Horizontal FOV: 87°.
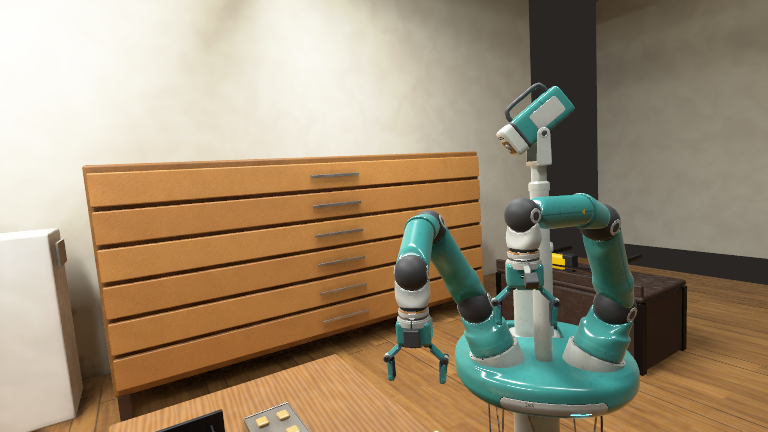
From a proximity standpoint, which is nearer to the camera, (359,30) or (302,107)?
(302,107)

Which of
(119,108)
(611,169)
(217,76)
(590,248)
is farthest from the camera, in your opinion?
(611,169)

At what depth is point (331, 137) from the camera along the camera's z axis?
442.9 centimetres

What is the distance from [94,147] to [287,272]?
1.91 m

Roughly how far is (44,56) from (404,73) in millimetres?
3419

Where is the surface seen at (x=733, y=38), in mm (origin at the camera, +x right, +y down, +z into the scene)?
(4983, -2531, 5738)

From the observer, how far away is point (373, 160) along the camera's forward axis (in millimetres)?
3609

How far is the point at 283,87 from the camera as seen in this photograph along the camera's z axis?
4.12 meters

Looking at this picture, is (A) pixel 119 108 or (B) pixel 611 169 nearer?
(A) pixel 119 108

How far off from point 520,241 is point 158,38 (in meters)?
3.86

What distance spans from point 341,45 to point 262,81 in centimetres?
101.3

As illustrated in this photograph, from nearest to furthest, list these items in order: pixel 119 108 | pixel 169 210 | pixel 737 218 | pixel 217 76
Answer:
pixel 169 210 < pixel 119 108 < pixel 217 76 < pixel 737 218

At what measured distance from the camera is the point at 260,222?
3071 millimetres

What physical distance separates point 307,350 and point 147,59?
9.555 feet

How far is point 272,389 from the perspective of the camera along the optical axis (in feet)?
4.60

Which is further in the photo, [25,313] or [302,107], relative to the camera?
[302,107]

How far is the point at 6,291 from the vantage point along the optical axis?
255.1 cm

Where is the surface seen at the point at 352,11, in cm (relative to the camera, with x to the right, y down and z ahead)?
(-35.1, -227.9, 448.4)

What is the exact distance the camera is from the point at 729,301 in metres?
4.16

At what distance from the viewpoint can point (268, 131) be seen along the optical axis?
406.3 cm

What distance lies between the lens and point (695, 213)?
20.866 ft

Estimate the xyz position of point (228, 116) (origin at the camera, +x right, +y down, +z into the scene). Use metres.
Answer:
(-1.489, -0.953, 3.854)

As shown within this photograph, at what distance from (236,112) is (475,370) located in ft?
11.50
